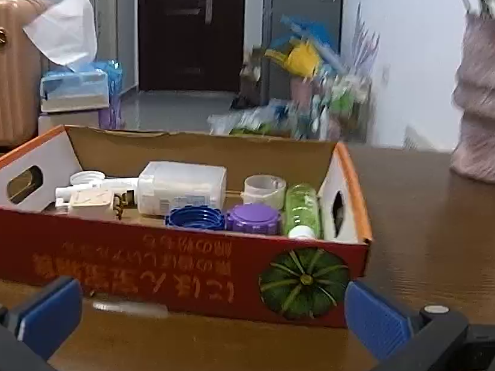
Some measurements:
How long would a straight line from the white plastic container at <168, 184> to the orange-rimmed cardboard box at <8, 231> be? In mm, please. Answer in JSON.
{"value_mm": 171}
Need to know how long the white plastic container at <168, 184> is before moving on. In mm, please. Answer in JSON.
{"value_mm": 87}
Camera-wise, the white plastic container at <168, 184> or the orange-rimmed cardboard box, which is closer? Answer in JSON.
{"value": "orange-rimmed cardboard box"}
